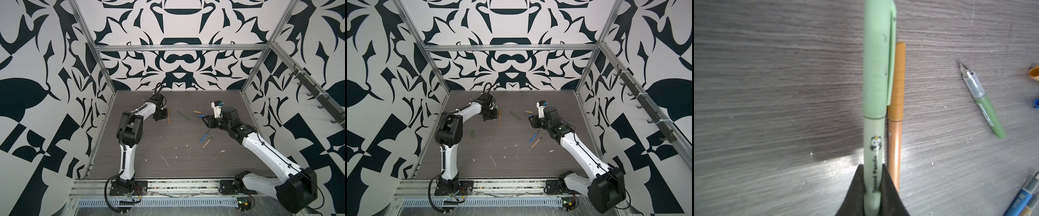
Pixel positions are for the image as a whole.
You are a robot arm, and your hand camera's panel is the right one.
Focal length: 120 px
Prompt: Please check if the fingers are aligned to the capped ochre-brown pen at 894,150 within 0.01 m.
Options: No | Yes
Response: No

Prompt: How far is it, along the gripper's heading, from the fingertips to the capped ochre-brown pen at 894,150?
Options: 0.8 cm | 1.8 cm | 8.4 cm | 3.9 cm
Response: 1.8 cm

